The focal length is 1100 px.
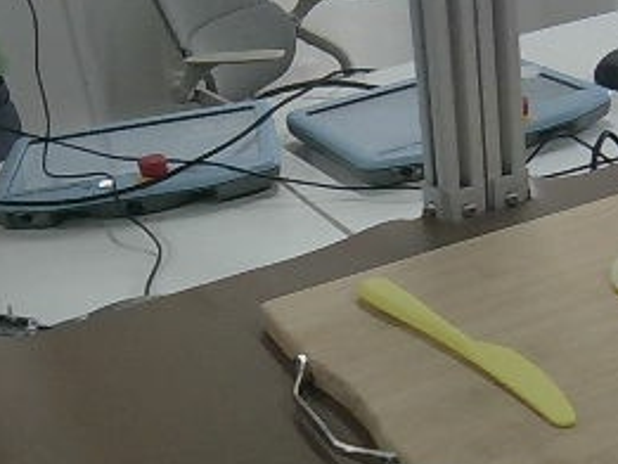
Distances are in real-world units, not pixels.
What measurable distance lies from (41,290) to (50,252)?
0.270ft

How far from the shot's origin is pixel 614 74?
1.291m

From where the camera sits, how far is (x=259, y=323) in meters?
0.635

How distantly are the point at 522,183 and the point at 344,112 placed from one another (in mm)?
521

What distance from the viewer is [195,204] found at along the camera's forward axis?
1106 millimetres

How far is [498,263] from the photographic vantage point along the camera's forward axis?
0.630 meters

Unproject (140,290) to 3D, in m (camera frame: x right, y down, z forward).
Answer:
(-0.144, 0.050, 0.947)

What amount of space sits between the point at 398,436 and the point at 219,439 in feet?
0.315

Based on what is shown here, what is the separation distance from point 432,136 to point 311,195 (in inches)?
15.71

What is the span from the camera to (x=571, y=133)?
3.772 ft

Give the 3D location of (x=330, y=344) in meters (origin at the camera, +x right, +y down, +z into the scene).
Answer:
(0.011, 0.058, 0.567)

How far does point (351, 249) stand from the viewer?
70.4 cm

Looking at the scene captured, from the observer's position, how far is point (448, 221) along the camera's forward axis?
0.718 m

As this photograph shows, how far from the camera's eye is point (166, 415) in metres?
0.555

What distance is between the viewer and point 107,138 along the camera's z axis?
1232 millimetres

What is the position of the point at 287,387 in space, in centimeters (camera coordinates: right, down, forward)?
(-1.1, 8.0, 56.5)
